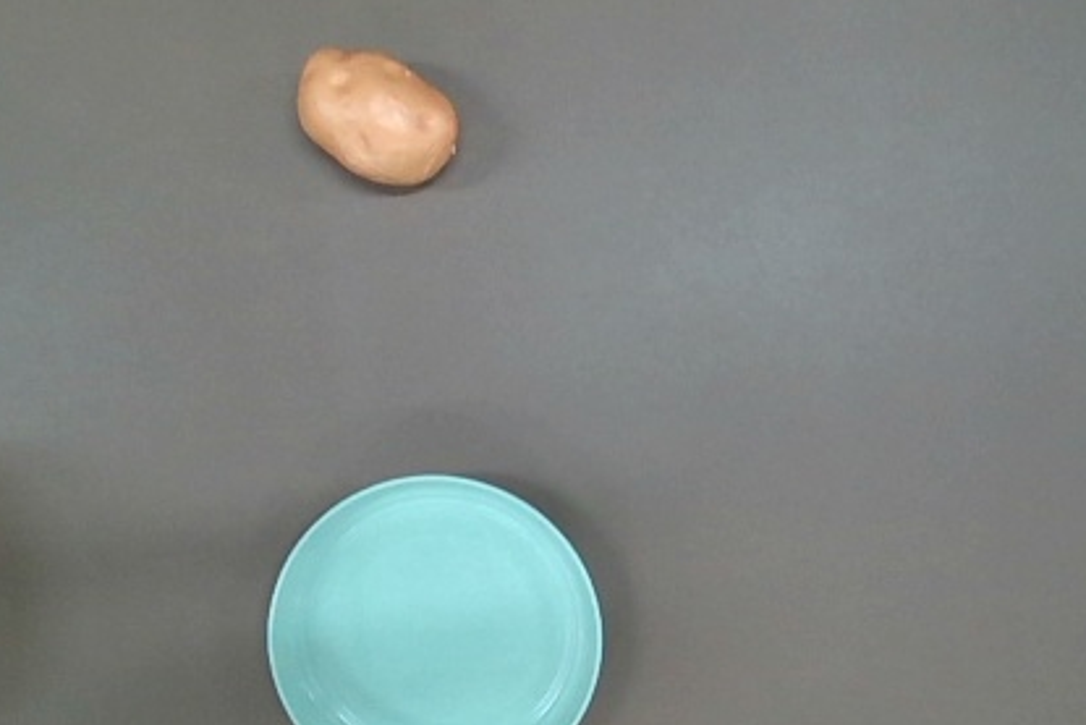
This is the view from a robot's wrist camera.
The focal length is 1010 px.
(1) Which has the narrower real-world width, the potato or the pale green plate @ (435,634)?
Solution: potato
(2) From the potato, is the pale green plate @ (435,634) down or up in the frame?
Solution: down
